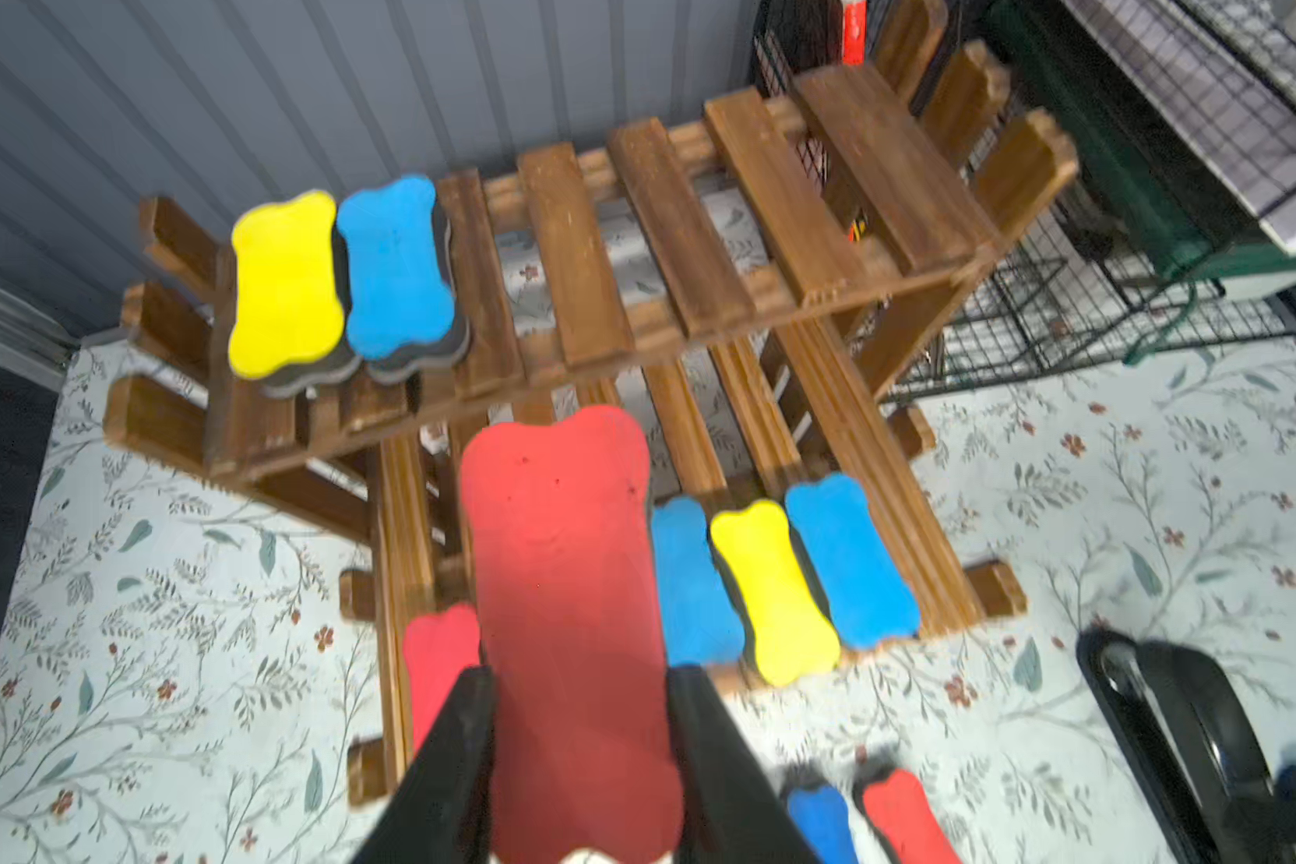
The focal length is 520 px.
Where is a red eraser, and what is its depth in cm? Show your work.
Pixel: (552, 482)
Endpoints: (484, 646), (661, 630)
Size in the image = sqrt((661 - 484)^2 + (646 - 630)^2) = 178 px
Actual size: about 3.0 cm
Depth = focal length * actual size / size in the image = 520 * 3.0 / 178 = 8.8 cm
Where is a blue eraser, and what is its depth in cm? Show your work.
Pixel: (874, 605)
Endpoints: (818, 578), (884, 546)
Size in the image = sqrt((884 - 818)^2 + (578 - 546)^2) = 73 px
Actual size: about 3.3 cm
Depth = focal length * actual size / size in the image = 520 * 3.3 / 73 = 23.5 cm
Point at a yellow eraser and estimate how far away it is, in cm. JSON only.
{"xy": [796, 644], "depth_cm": 22.3}
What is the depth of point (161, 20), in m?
0.370
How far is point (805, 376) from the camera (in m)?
0.292
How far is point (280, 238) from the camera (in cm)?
19.1
